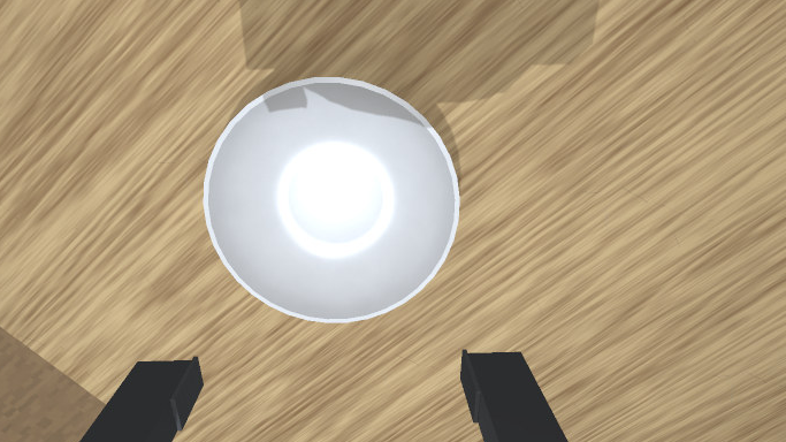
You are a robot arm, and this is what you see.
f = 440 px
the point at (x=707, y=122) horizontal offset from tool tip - Right by 236 mm
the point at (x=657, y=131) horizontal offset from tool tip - Right by 204 mm
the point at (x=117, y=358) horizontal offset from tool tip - Left by 185 mm
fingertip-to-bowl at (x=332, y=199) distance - 192 mm
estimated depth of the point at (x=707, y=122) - 288 mm
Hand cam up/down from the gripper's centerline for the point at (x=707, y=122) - Up
